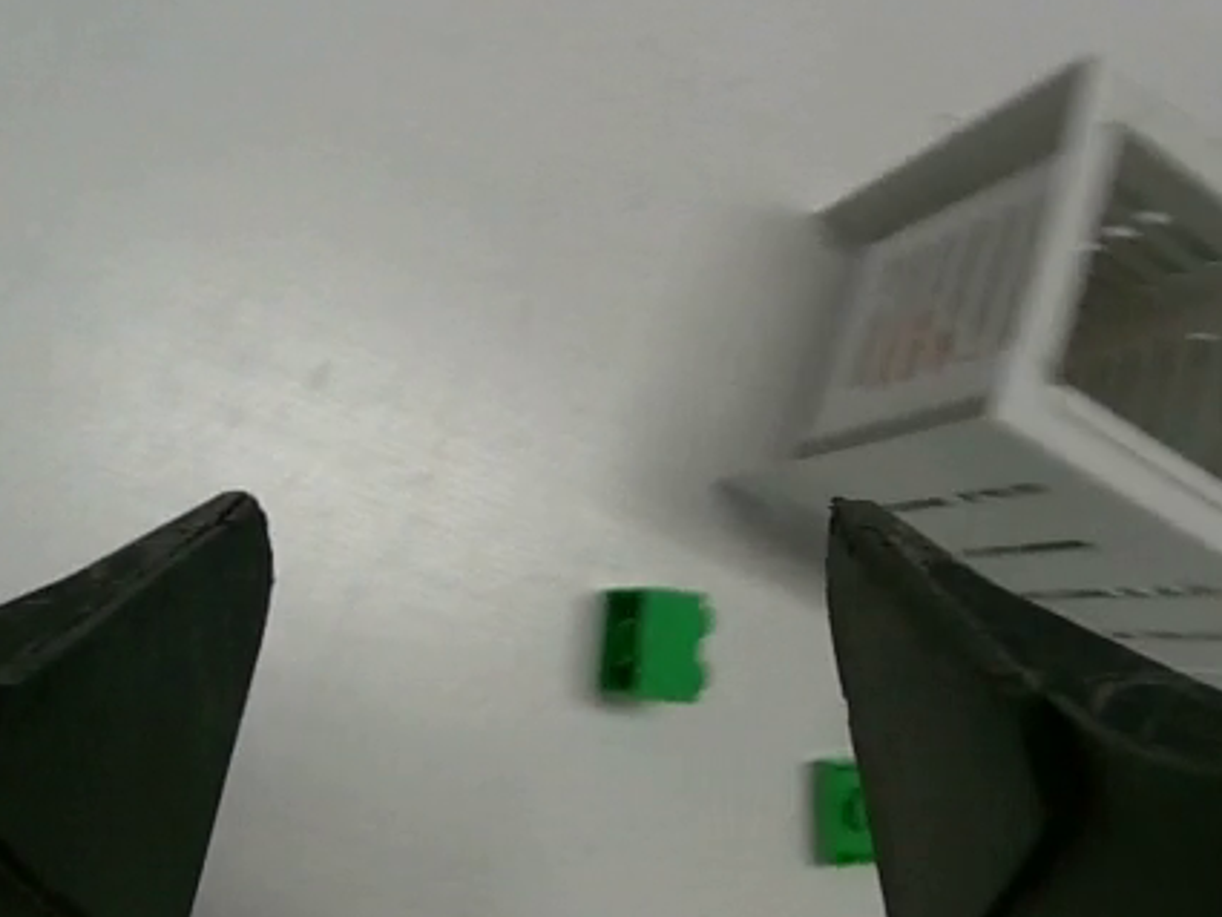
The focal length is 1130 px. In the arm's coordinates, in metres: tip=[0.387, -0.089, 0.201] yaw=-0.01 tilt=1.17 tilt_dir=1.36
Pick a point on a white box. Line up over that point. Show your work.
White box: at (1160, 406)
Where the gripper would land: (293, 603)
Error right in the picture ≈ 0.228 m
Error up in the picture ≈ 0.057 m
Picture right, in the arm's axes = (cos(yaw), sin(yaw)) = (cos(-0.01), sin(-0.01)) = (1.000, -0.010)
Picture up, in the arm's axes = (-sin(yaw), cos(yaw)) = (0.010, 1.000)
Move = error right * picture right + error up * picture up = 0.228 * (1.000, -0.010) + 0.057 * (0.010, 1.000) = (0.229, 0.055) m
Target = tip + move = (0.387, -0.089) + (0.229, 0.055) = (0.616, -0.034) m
Length of the move = sqrt(0.229^2 + 0.055^2) = 0.236 m
Lined up before moving (within 0.02 m)? 0.236 >= 0.02, so no
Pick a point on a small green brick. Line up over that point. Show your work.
Small green brick: at (654, 628)
Where the gripper would land: (293, 603)
Error right in the picture ≈ 0.094 m
Error up in the picture ≈ -0.006 m
Picture right, in the arm's axes = (cos(yaw), sin(yaw)) = (cos(-0.01), sin(-0.01)) = (1.000, -0.010)
Picture up, in the arm's axes = (-sin(yaw), cos(yaw)) = (0.010, 1.000)
Move = error right * picture right + error up * picture up = 0.094 * (1.000, -0.010) + (-0.006) * (0.010, 1.000) = (0.094, -0.007) m
Target = tip + move = (0.387, -0.089) + (0.094, -0.007) = (0.481, -0.096) m
Length of the move = sqrt(0.094^2 + (-0.007)^2) = 0.094 m
Lined up before moving (within 0.02 m)? 0.094 >= 0.02, so no
